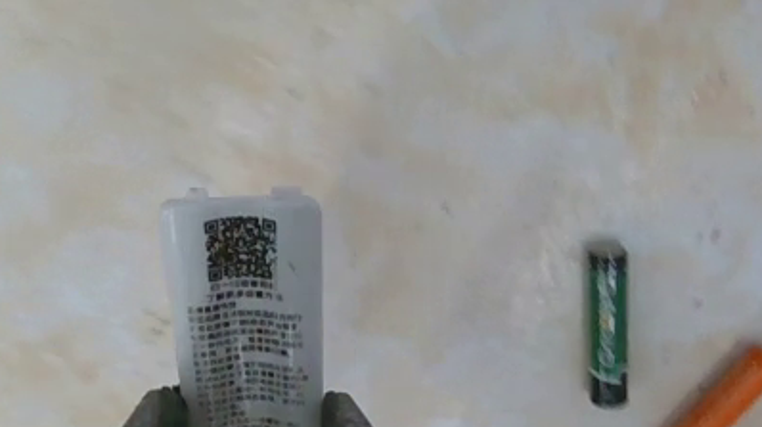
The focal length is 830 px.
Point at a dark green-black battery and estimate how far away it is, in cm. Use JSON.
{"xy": [607, 257], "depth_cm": 21.3}
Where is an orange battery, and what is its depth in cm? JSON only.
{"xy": [747, 378], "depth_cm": 21.6}
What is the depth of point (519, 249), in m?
0.221
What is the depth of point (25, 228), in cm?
24.1
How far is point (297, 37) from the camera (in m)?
0.213
